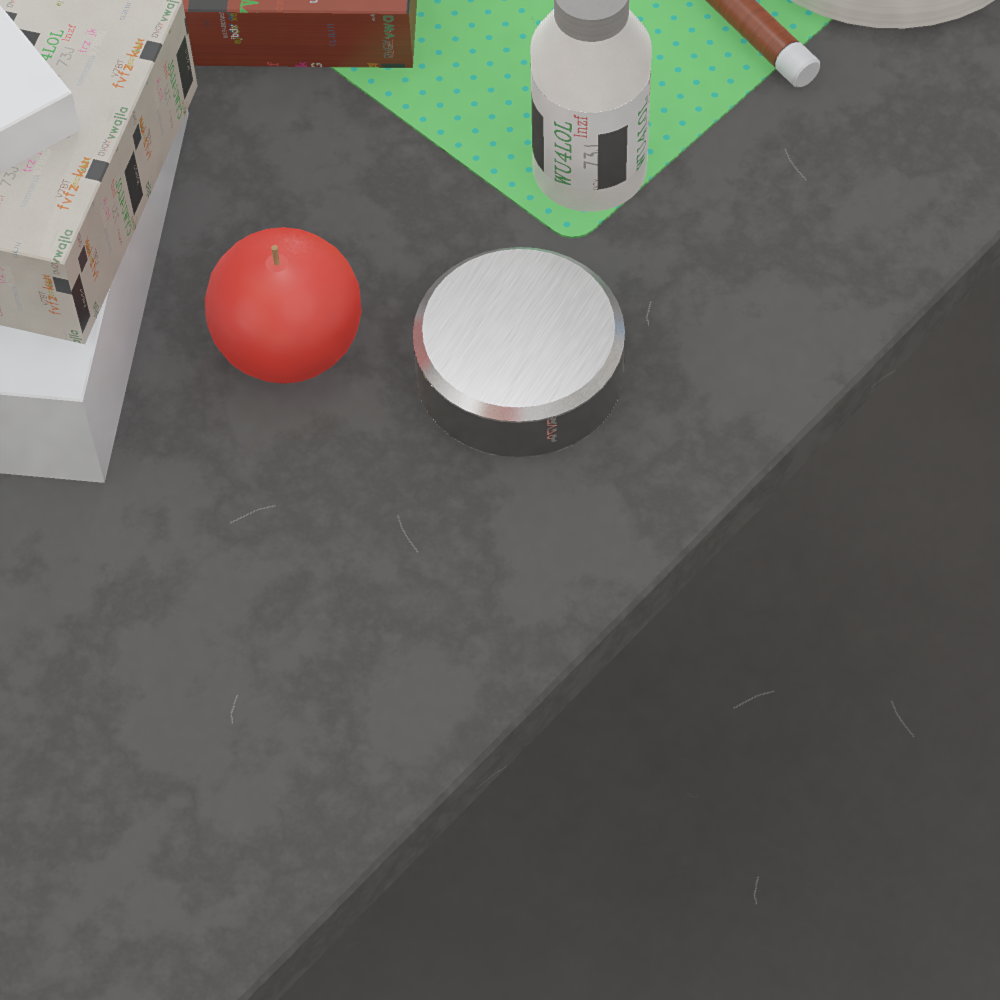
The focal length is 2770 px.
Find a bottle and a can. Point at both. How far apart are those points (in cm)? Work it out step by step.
Bottle: at (590, 104), depth ≈ 111.5 cm
Can: at (519, 352), depth ≈ 109.8 cm
Offset across the image ≈ 10.5 cm
Depth offset = 111.5 - 109.8 = 1.7 cm
Total distance = √(offset across the image² + depth offset²) = √(10.5² + 1.7²) = 10.6 cm
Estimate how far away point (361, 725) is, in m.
1.052
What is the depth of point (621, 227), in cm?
117.3
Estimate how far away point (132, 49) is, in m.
1.081
